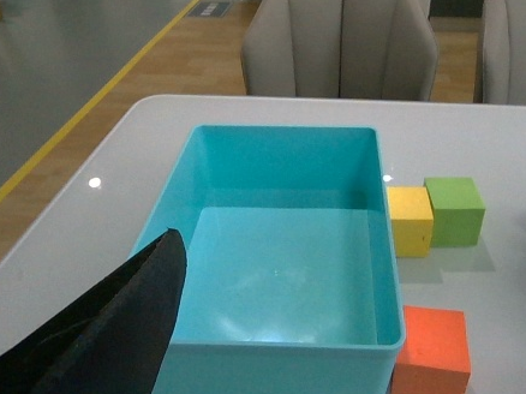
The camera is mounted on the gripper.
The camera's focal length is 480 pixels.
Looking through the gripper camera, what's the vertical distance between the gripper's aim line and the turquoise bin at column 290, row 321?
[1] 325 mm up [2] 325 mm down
2
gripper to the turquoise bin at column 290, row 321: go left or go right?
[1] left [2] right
1
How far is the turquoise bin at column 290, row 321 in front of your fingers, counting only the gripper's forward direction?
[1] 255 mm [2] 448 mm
1
